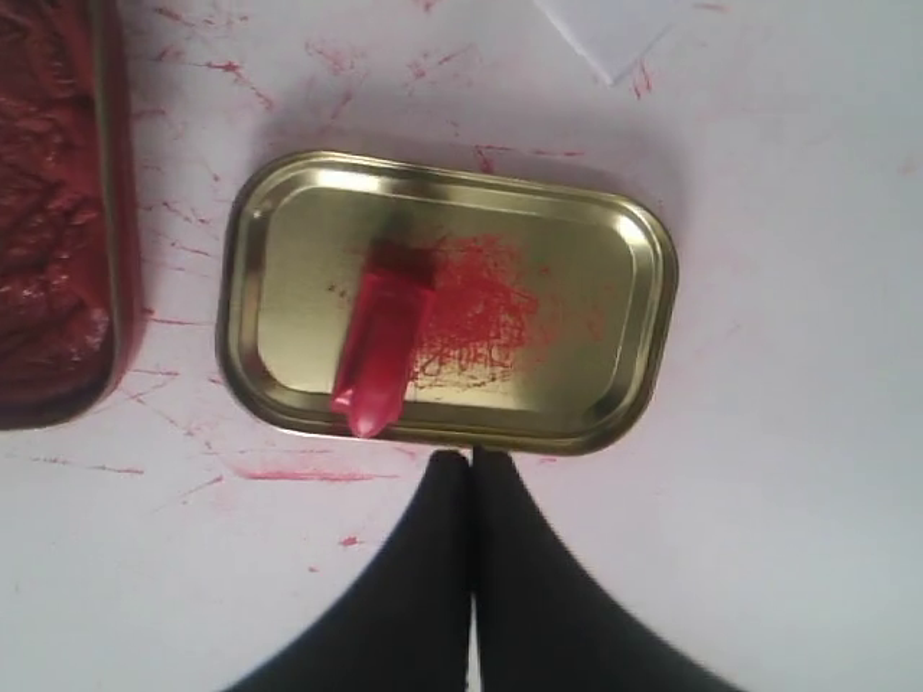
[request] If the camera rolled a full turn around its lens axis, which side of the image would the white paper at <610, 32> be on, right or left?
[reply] right
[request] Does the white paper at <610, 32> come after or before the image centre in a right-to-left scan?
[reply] before
